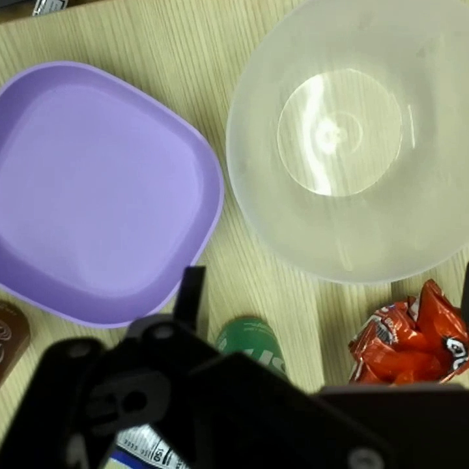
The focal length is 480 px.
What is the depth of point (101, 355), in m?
0.108
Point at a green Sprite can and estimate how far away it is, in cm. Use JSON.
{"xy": [249, 339], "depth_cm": 38.0}
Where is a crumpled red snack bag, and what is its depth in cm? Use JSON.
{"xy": [412, 339], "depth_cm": 40.5}
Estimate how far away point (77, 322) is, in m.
0.378
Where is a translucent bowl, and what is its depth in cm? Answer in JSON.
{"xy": [456, 137], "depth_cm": 38.0}
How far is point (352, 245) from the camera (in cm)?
38.7
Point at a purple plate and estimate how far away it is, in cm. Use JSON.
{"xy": [92, 189], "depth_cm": 38.1}
